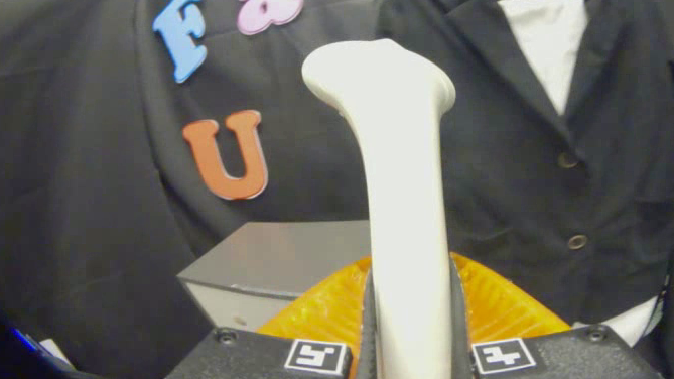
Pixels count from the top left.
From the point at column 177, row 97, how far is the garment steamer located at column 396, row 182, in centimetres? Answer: 98.8 cm.
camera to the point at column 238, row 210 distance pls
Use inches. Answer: 38.0 in.
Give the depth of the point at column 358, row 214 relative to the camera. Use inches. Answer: 34.5 in.
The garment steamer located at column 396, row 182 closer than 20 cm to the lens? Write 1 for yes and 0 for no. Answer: 1
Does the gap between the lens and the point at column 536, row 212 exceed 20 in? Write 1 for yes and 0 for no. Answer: 0
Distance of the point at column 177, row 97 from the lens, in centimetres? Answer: 90.3 cm.
